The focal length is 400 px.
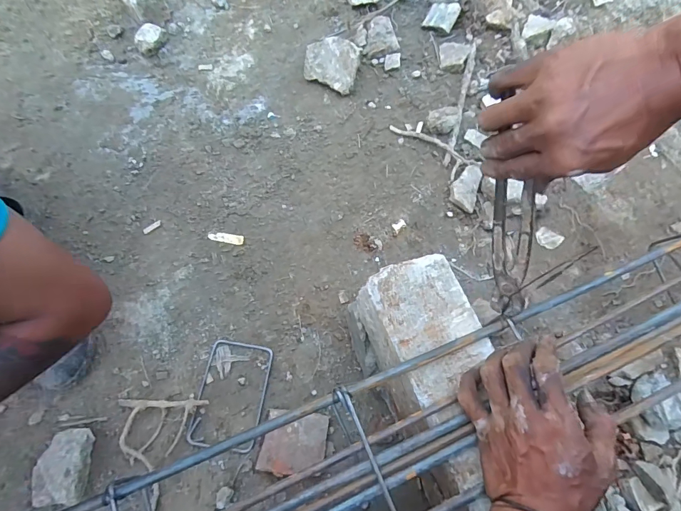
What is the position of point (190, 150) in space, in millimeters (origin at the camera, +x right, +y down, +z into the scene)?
(-273, -191, 724)

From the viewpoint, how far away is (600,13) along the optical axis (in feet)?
2.763

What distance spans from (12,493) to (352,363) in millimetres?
460

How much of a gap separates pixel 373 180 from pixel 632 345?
1.479 feet

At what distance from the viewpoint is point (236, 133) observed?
741 mm

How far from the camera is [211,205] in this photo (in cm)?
68.6

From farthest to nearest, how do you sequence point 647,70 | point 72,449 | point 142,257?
1. point 142,257
2. point 72,449
3. point 647,70

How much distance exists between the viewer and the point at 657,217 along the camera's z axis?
66.5 centimetres

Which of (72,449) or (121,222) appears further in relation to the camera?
(121,222)

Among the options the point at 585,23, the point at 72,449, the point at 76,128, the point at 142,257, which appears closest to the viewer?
the point at 72,449

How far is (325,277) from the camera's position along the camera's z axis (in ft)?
2.121

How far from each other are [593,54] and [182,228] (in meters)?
0.595

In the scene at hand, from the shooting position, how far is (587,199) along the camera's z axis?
68.6cm

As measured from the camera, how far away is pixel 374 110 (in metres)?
0.770

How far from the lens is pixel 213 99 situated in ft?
2.523

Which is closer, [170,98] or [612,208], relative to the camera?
[612,208]

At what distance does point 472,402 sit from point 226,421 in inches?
14.13

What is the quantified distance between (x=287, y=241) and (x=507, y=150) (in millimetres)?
418

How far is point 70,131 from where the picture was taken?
735 mm

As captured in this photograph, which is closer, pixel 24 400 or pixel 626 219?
pixel 24 400

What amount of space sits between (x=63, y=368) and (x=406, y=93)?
28.87 inches

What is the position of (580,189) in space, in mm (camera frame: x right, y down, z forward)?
(418, -115, 693)

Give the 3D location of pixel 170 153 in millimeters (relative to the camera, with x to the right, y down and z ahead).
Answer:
(-307, -183, 719)
